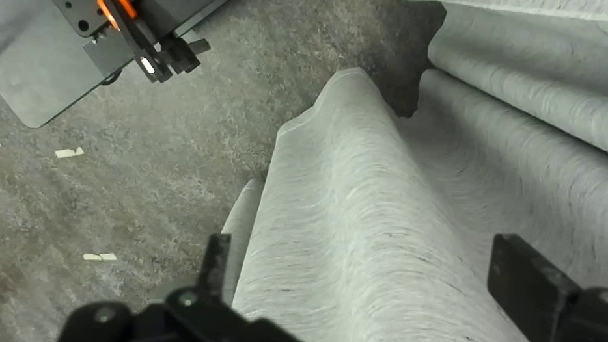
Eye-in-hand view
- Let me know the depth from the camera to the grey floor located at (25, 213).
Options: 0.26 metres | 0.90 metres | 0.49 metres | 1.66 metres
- 1.66 metres
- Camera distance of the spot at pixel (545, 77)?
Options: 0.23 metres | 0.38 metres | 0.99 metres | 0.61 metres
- 0.61 metres
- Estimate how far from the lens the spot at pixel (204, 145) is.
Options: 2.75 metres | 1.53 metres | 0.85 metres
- 1.53 metres
